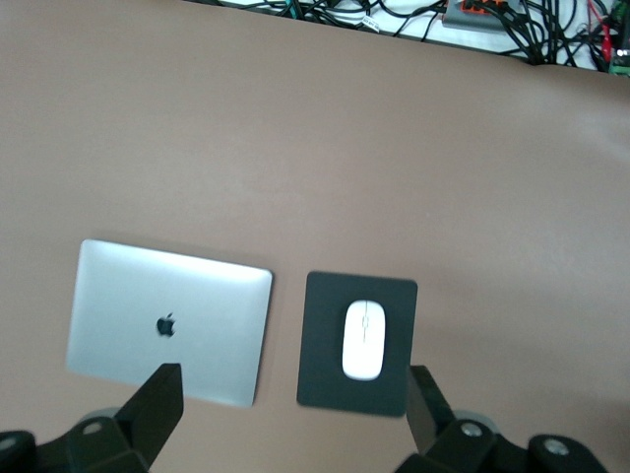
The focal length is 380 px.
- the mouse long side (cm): 11.3
